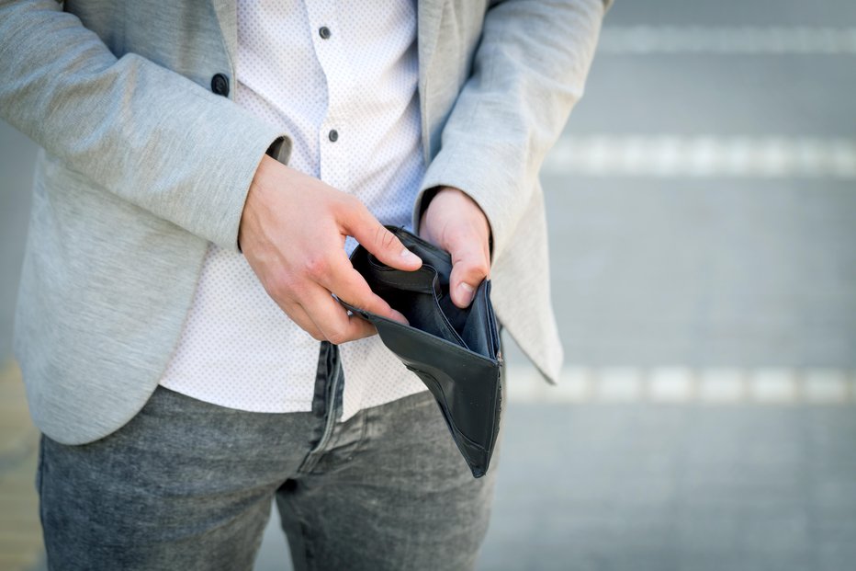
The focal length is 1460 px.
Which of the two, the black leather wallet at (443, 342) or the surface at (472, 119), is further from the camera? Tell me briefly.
The surface at (472, 119), I'd say.

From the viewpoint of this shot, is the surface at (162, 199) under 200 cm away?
Yes

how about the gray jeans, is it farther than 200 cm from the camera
No

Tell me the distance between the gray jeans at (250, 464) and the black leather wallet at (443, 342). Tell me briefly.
Somewhere around 21.9 cm.

